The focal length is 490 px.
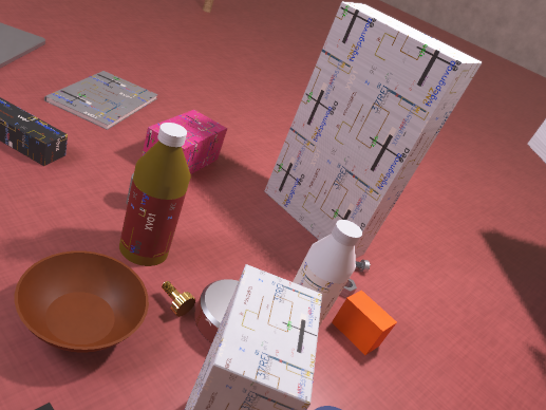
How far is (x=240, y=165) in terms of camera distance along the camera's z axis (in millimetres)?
880

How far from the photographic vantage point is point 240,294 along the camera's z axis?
0.34m

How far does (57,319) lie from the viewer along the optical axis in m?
0.48

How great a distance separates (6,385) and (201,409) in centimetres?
22.2

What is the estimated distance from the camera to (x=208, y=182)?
2.625ft

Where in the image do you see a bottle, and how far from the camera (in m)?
(330, 264), 0.549 m

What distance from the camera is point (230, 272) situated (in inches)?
25.29

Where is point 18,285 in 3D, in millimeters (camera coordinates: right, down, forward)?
(-253, 80, 456)

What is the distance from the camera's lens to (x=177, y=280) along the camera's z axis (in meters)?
0.59

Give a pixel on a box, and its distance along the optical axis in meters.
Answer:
(365, 122), 0.680 meters

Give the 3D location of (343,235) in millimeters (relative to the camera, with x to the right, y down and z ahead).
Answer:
(75, 33, 539)

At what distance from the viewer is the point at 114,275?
53.2 cm

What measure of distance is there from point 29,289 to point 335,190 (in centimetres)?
44.1

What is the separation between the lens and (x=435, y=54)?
60.3cm
